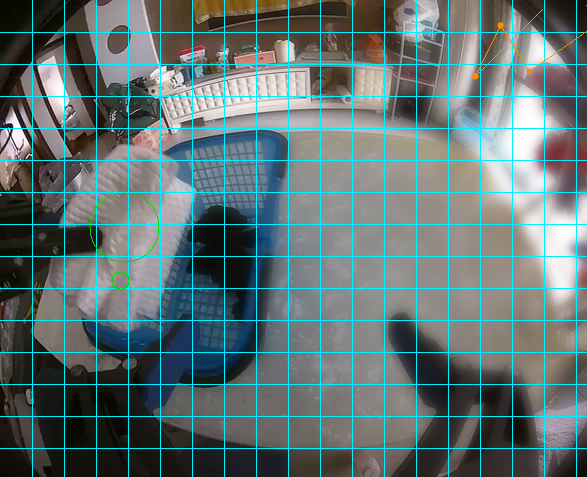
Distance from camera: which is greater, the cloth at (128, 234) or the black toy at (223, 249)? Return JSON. {"estimate": "black toy"}
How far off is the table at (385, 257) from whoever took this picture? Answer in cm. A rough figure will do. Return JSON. {"estimate_cm": 29}
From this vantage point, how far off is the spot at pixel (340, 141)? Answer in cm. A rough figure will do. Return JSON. {"estimate_cm": 45}
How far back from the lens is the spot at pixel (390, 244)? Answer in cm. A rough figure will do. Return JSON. {"estimate_cm": 30}
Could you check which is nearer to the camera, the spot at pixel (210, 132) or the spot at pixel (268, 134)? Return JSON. {"estimate": "spot at pixel (268, 134)"}
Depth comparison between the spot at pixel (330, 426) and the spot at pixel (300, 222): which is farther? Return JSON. {"estimate": "spot at pixel (300, 222)"}
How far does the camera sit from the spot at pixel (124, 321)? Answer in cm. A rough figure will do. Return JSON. {"estimate_cm": 11}
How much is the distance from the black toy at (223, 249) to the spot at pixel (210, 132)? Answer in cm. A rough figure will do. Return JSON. {"estimate_cm": 148}
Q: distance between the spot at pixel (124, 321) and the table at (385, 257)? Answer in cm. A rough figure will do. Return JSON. {"estimate_cm": 30}
